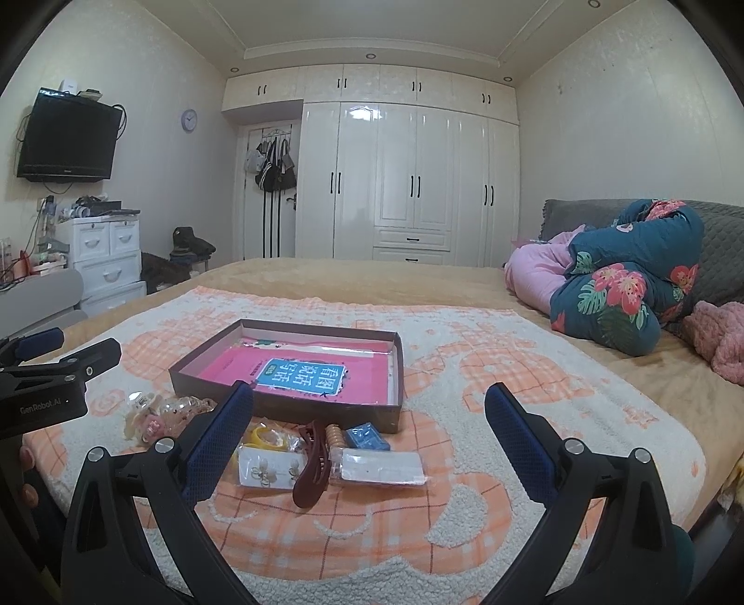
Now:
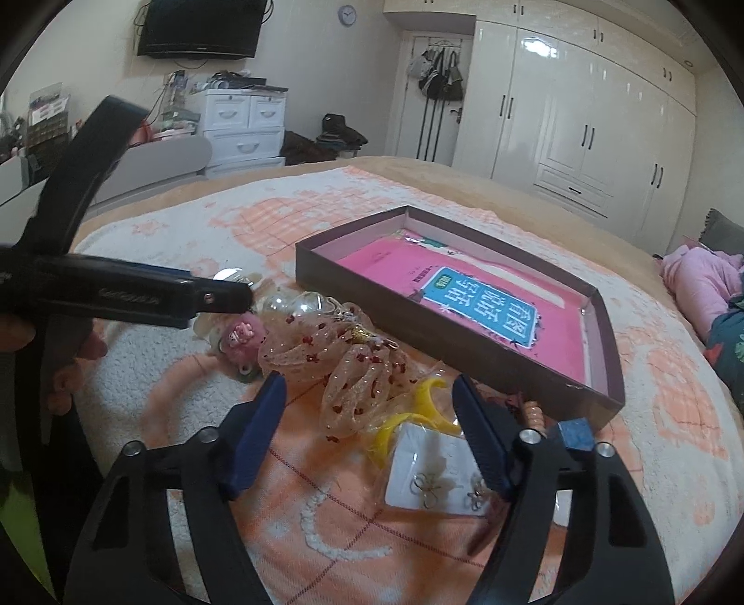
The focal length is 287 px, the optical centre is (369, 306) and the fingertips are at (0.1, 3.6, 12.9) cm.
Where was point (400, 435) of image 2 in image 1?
[239, 453]
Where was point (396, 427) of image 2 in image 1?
[238, 450]
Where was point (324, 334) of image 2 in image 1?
[192, 414]
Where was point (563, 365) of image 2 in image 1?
[365, 396]
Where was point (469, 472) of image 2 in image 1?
[285, 465]
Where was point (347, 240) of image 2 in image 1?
[203, 357]
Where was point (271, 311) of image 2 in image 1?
[165, 412]
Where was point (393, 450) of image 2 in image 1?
[238, 460]
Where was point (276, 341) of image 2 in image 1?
[171, 424]
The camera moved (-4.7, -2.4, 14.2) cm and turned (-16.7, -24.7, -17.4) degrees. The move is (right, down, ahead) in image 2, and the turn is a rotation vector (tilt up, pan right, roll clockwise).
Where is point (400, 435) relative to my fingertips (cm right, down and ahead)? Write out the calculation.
Match in image 1: (239, 453)
Lens distortion: too large to triangulate
Depth ≈ 11.7 cm
Right of the camera ≈ 1.4 cm
Down from the camera ≈ 5.7 cm
Offset = (right, down, depth) - fingertips = (1.4, 5.7, 11.7) - (0.1, 3.6, 12.9) = (1.3, 2.1, -1.2) cm
Between the fingers? maybe
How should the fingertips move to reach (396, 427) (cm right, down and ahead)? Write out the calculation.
Match in image 1: (238, 450)
Lens distortion: too large to triangulate
Depth ≈ 12.3 cm
Right of the camera ≈ 1.2 cm
Down from the camera ≈ 5.6 cm
Offset = (right, down, depth) - fingertips = (1.2, 5.6, 12.3) - (0.1, 3.6, 12.9) = (1.1, 2.0, -0.6) cm
Between the fingers? maybe
